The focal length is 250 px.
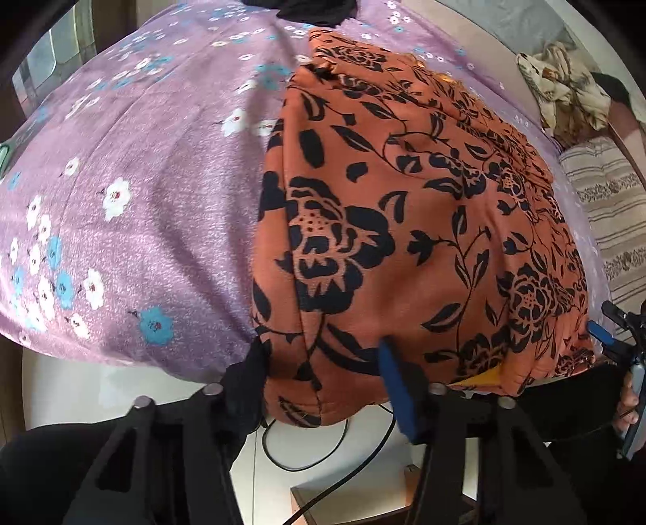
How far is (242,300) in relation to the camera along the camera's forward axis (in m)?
0.11

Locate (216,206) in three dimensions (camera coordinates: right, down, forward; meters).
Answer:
(-0.057, -0.038, 0.122)

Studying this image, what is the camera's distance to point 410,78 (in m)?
0.22

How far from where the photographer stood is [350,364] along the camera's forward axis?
0.12m

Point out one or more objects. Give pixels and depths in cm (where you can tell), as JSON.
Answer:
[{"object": "purple flowered bedsheet", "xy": [140, 182], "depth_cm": 11.4}, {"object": "patterned cloth", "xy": [565, 85]}, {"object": "striped pillow", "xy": [613, 217]}, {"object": "brown box", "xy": [352, 500]}]

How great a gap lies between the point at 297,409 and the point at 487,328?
0.441ft

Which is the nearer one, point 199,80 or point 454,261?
point 454,261

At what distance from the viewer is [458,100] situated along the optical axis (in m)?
0.25

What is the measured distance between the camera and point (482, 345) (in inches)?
5.51

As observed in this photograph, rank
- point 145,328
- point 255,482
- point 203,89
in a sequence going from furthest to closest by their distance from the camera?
point 255,482 → point 203,89 → point 145,328

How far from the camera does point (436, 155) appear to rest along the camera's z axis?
0.501 feet

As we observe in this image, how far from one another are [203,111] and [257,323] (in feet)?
0.54

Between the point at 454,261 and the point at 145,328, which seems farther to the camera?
the point at 454,261

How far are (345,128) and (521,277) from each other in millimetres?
165

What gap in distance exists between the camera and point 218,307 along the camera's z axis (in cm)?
11.2

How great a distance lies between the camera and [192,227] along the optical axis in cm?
11.6

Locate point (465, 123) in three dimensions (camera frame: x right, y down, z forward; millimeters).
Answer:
(183, -197, 232)

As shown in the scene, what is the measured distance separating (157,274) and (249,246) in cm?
5.1
